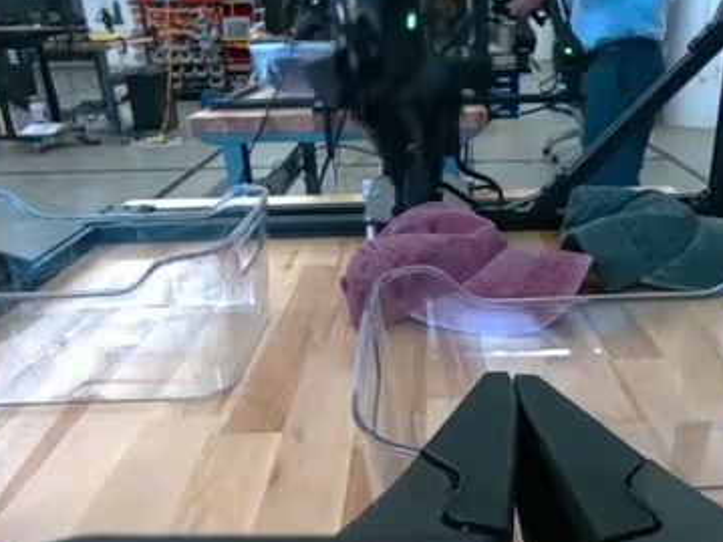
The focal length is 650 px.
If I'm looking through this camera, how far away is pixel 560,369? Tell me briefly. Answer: Roughly 456 mm.
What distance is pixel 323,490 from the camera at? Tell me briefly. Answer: Close to 361 mm.
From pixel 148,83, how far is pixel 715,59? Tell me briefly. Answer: Around 4091 mm, point to point.
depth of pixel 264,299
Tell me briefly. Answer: Pixel 264,299 sits about 578 mm away.
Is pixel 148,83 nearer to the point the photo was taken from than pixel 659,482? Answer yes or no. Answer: no
